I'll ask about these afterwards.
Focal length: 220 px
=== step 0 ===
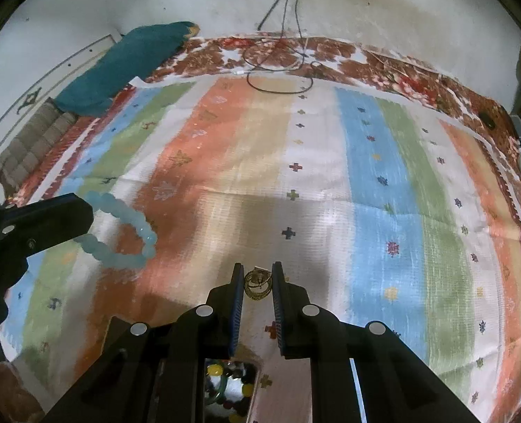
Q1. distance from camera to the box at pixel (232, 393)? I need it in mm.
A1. 155

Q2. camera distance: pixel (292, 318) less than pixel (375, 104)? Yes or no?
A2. Yes

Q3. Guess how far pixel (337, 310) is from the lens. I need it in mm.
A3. 201

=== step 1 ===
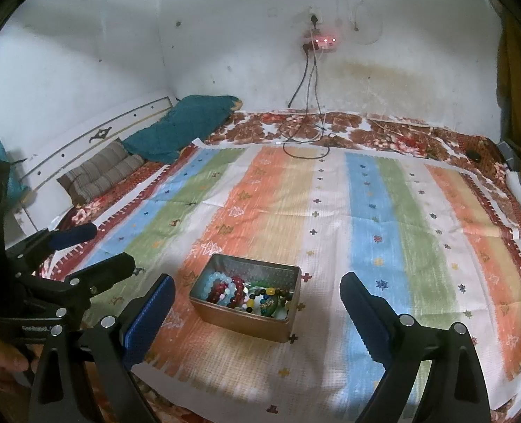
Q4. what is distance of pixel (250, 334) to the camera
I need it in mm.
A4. 268

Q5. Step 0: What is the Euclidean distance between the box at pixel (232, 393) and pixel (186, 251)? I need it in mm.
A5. 171

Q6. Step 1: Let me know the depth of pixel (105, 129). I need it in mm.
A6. 823

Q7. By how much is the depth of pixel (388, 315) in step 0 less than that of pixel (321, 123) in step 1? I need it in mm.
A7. 745

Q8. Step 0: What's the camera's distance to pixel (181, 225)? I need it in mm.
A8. 268

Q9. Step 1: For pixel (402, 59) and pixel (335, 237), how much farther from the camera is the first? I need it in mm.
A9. 259

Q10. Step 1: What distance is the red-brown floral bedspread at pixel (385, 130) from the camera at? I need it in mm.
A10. 825

